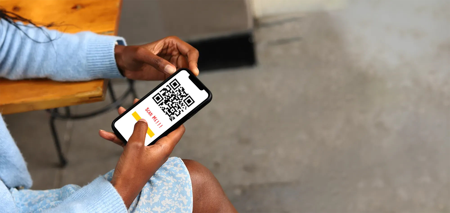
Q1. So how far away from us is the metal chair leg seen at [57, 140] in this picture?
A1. 1.49 m

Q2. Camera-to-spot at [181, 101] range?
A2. 0.97 m

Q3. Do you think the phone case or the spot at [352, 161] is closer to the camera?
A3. the phone case

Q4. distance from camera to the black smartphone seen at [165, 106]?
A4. 0.97 m

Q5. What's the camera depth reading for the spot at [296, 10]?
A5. 1.88 m

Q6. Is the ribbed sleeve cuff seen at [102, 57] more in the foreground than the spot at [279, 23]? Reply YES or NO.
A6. YES

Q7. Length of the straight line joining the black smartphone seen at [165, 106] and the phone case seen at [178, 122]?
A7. 0.03 m

